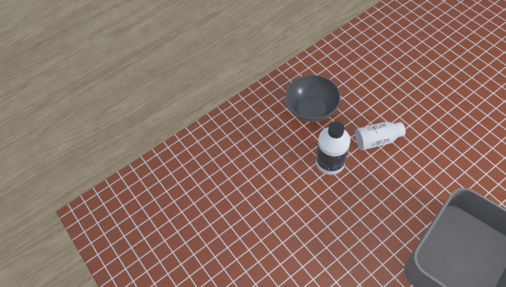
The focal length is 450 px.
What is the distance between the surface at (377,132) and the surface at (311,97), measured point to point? 182 mm
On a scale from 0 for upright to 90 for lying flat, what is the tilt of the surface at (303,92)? 44 deg
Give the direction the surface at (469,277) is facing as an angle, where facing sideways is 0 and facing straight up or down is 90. 90 deg
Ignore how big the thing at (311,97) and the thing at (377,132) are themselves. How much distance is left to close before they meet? 59 mm
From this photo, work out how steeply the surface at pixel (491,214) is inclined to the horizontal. 90 deg
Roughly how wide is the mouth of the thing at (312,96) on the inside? 115 mm
